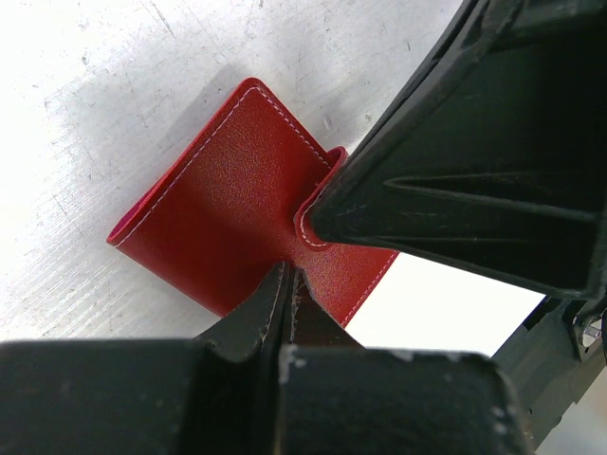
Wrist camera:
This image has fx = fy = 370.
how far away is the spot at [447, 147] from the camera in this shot The camera is 8.9 centimetres from the spot at [447, 147].
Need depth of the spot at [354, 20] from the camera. Close to 15.2 centimetres.
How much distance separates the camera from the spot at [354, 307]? Close to 16.9 centimetres.
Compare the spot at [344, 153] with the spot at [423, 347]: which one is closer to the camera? That's the spot at [344, 153].
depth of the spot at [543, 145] 8.0 centimetres or so.
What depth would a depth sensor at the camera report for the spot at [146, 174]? Depth: 13.0 centimetres.
